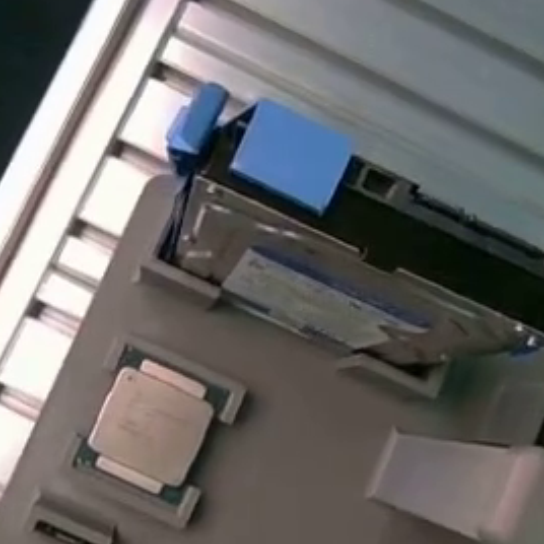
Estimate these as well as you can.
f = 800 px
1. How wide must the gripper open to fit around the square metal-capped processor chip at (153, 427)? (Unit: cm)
4.3
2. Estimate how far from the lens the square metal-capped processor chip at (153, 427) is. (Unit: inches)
12.9
